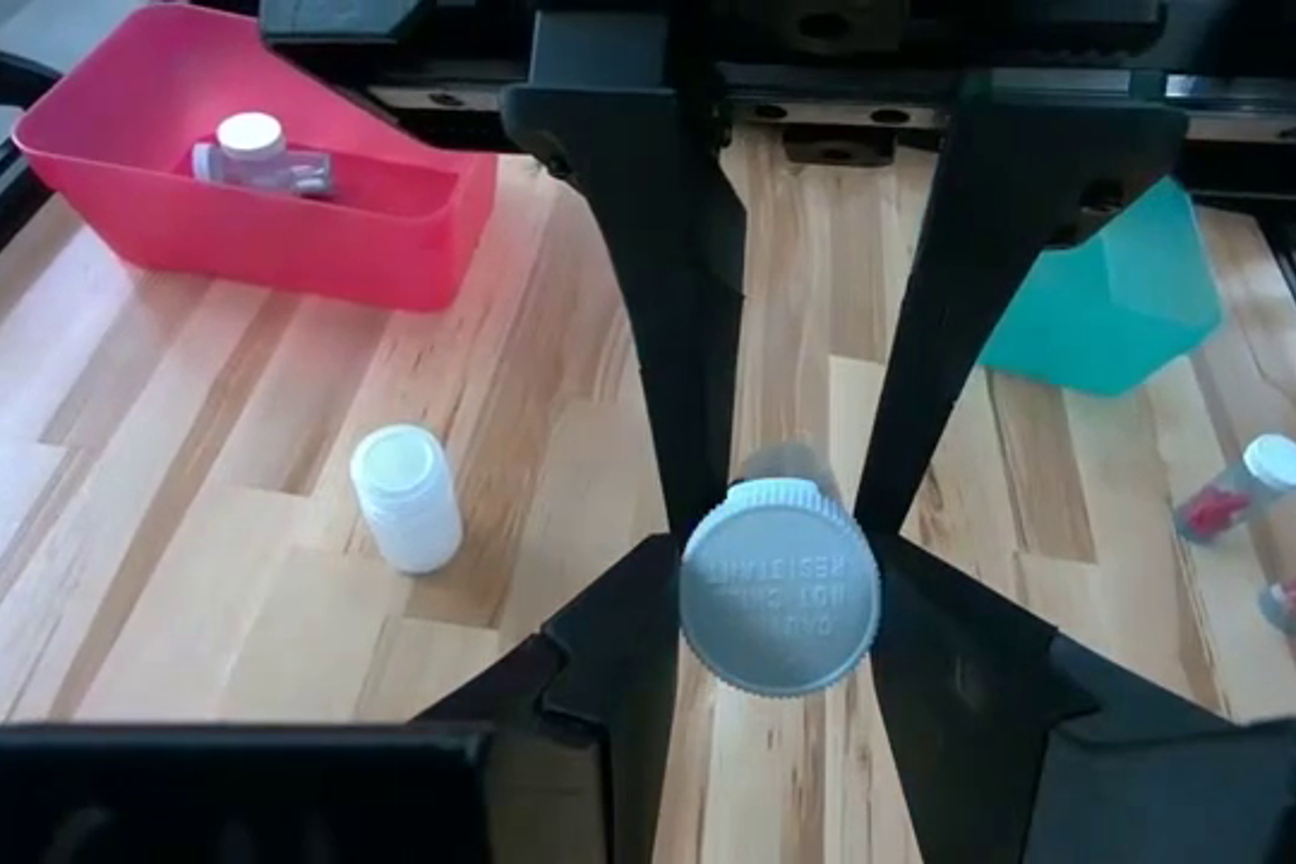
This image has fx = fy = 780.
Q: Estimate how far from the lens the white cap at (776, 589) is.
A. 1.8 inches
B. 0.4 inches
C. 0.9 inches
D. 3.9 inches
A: D
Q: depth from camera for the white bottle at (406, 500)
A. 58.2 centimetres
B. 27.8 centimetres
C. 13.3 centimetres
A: B
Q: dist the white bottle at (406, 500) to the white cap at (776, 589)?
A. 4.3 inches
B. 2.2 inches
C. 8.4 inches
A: C
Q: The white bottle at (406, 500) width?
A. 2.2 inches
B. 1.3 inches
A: B
